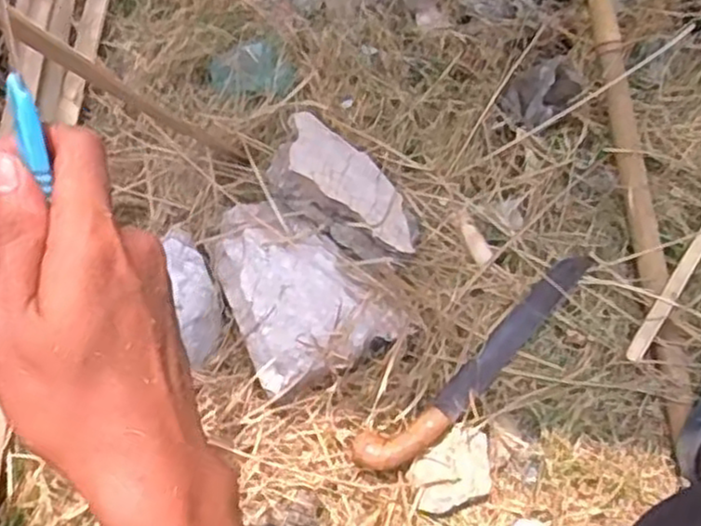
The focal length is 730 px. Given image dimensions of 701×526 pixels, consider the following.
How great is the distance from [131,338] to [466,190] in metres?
0.625

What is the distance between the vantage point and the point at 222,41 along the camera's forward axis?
33.30 inches

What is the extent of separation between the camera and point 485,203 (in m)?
0.827

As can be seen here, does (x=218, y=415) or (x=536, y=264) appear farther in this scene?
(x=536, y=264)

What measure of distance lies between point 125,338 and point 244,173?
553 mm

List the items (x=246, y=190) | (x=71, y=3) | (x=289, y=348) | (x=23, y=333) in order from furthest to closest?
(x=71, y=3) > (x=246, y=190) > (x=289, y=348) > (x=23, y=333)

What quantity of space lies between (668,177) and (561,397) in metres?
0.300

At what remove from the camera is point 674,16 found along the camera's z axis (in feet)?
2.950

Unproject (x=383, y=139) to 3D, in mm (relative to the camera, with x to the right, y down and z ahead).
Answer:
(39, -144, 861)

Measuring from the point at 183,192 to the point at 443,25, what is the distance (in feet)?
1.325

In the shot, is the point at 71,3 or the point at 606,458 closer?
the point at 606,458

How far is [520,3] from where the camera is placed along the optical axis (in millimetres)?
1002

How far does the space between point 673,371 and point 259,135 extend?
1.691 feet

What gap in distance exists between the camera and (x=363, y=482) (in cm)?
73.1

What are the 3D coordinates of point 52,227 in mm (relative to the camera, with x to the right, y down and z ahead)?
(-102, -12, 250)

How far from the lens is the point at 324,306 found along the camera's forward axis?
2.293 feet

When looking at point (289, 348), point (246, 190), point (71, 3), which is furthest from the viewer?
point (71, 3)

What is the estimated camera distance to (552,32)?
958 millimetres

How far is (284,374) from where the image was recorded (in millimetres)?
688

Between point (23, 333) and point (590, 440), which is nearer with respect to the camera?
point (23, 333)

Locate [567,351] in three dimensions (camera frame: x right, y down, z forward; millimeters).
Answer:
(230, 94, 780)

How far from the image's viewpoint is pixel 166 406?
25.6 cm

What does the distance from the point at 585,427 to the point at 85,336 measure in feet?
2.031
